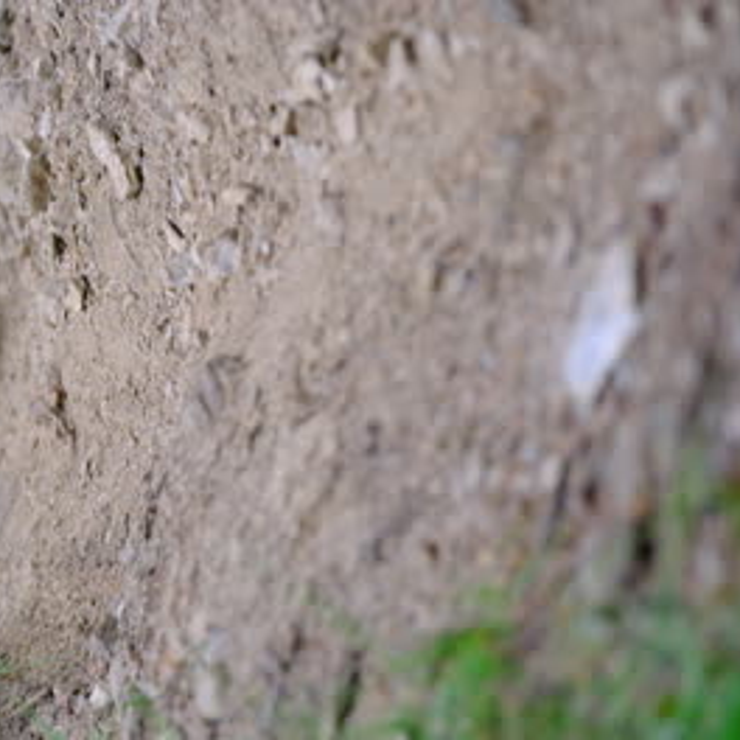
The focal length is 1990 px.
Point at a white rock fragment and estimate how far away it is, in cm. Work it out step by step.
Pixel: (604, 326)
Opposite edges: (578, 405), (629, 242)
Apparent size = sqrt((629 - 578)^2 + (405 - 242)^2) = 171 px
Actual size ≈ 9.5 cm
Distance from the camera = focal length * actual size / apparent size = 1990 * 9.5 / 171 = 110.6 cm
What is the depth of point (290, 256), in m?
1.291
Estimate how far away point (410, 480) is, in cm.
117.8
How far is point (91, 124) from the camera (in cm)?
144.2
